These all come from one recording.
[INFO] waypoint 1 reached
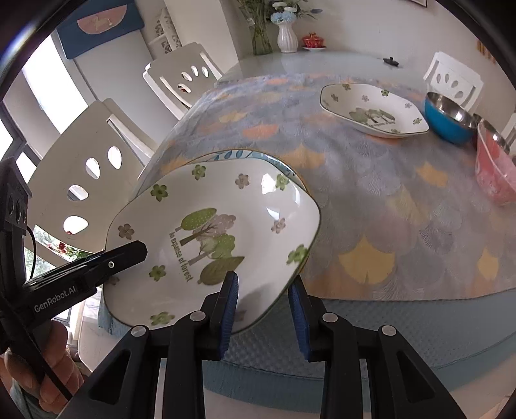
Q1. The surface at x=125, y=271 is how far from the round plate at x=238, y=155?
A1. Straight-line distance, the round plate at x=238, y=155 to the surface at x=125, y=271: 0.152 m.

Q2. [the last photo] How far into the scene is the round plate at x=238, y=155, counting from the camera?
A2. The distance from the camera to the round plate at x=238, y=155 comes out to 0.187 m.

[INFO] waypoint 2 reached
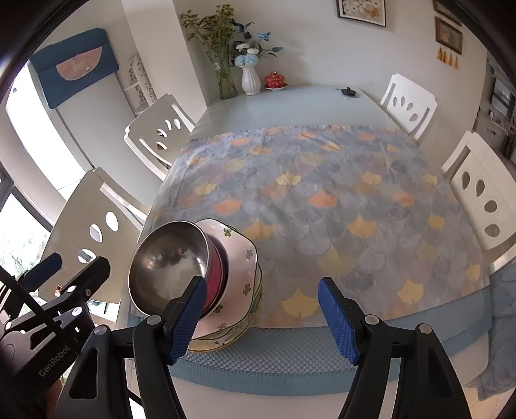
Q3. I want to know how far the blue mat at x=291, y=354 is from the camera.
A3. From the viewpoint of this photo, the blue mat at x=291, y=354 is 0.234 m away.

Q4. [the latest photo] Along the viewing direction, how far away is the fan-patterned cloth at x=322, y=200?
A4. Relative to the camera, the fan-patterned cloth at x=322, y=200 sits at a depth of 0.374 m.

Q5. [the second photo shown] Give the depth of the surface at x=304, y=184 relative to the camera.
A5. Looking through the camera, the surface at x=304, y=184 is about 0.405 m away.

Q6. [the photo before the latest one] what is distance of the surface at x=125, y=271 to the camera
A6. The surface at x=125, y=271 lies at roughly 0.139 m from the camera.

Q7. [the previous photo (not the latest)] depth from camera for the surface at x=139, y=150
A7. Along the camera's viewing axis, the surface at x=139, y=150 is 0.380 m out.

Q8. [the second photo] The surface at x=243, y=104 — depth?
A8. The surface at x=243, y=104 is at a depth of 0.736 m.

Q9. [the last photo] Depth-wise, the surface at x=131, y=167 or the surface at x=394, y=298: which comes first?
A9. For the surface at x=131, y=167 versus the surface at x=394, y=298, closer to the camera is the surface at x=394, y=298.

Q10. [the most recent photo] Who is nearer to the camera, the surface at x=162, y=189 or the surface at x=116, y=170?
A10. Between the surface at x=162, y=189 and the surface at x=116, y=170, the lens is nearest to the surface at x=162, y=189.

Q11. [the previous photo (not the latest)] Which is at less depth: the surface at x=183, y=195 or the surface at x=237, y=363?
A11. Comparing how far the surface at x=183, y=195 and the surface at x=237, y=363 are from the camera, the nearer is the surface at x=237, y=363.

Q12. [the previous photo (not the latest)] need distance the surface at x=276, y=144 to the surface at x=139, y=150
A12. The distance from the surface at x=276, y=144 to the surface at x=139, y=150 is 0.337 m.

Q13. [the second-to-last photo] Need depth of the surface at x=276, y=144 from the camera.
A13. From where the picture was taken, the surface at x=276, y=144 is about 0.258 m away.

